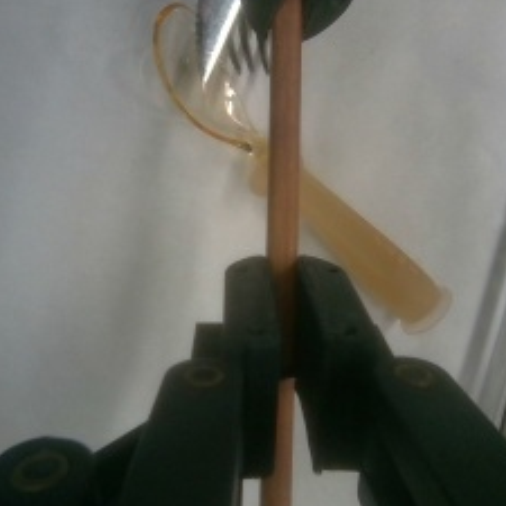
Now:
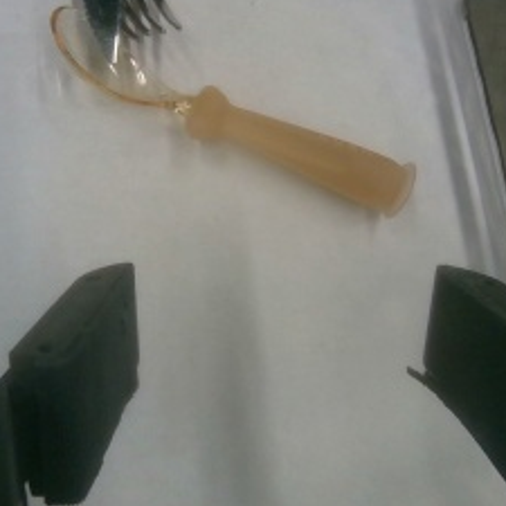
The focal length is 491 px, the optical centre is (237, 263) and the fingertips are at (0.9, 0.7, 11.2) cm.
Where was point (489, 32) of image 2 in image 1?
out of view
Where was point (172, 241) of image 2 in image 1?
[192, 279]
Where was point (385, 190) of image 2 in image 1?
[413, 305]
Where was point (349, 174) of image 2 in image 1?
[386, 280]
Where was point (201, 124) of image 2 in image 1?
[264, 181]
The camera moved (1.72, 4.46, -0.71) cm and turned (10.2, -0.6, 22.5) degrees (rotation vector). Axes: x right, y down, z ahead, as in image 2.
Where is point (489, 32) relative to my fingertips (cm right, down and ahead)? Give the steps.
Same point in image 1: out of view, so can't triangulate
Depth by eye ≈ 19.7 cm
Right of the camera ≈ 10.2 cm
Down from the camera ≈ -9.4 cm
From the fingertips = (right, down, depth) − fingertips = (10.2, -9.4, 19.7) − (0.9, 0.7, 11.2) = (9.3, -10.1, 8.5) cm
Between the fingers? no
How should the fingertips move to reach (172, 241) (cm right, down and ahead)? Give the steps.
Same point in image 1: (192, 279)
Lens distortion: small
Corrected for the turn = (192, 279) rotated by (-10.2, 0.6, -22.5) degrees = (223, 381)
Shift in y = 381 − 241 = 140 px
Pixels from centre = 381 − 263 = 118 px
Depth = (focal length × move down − pixels from centre × move ahead) / shift = (491 × 4.46 − 118 × (-0.71)) / 140 = (2189.86 − (-83.78)) / 140 = 2273.64 / 140 = 16.2 cm
Right of the camera = (x − centre x) × depth / focal length = (172 − 237) × 16.2 / 491 = -2.1 cm
Down from the camera = (y − centre y) × depth / focal length = (241 − 263) × 16.2 / 491 = -0.7 cm
From the fingertips = (right, down, depth) − fingertips = (-2.1, -0.7, 16.2) − (0.9, 0.7, 11.2) = (-3.0, -1.4, 5.0) cm
Between the fingers? no
